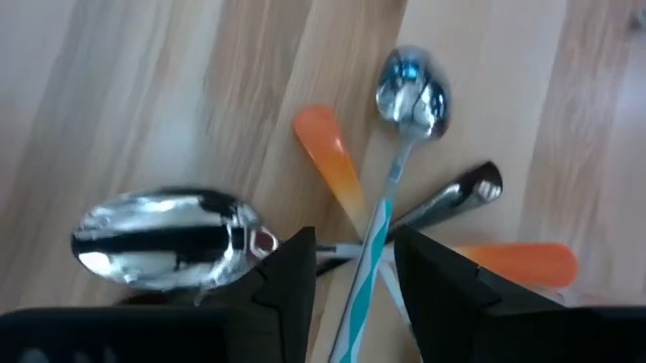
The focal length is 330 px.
Estimate the distance from the camera to point 221,260. Give it in cm. Roughly is fine.

12

distance camera point 370,161
Give it in cm. Roughly is fine.

15

How distant is point 221,260 from point 136,155 in cm? Roughly is fine.

6

How far away from the viewer does point 349,103 sit in cm? Roughly is fine.

15

Estimate the distance that separates point 434,273 and point 370,161. Give it in cm. Roughly is fine.

8

Relative to the camera, is point 176,80 farther off than point 434,273?

Yep.

